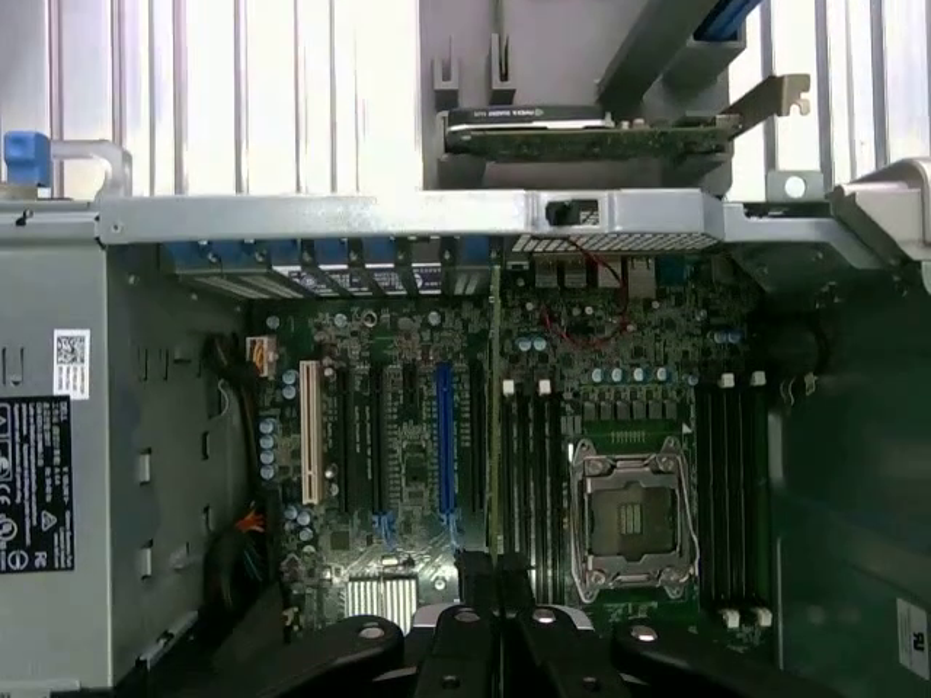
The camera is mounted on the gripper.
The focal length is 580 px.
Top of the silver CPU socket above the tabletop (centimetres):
2.6
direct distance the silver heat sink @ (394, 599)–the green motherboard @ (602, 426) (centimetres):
16.8
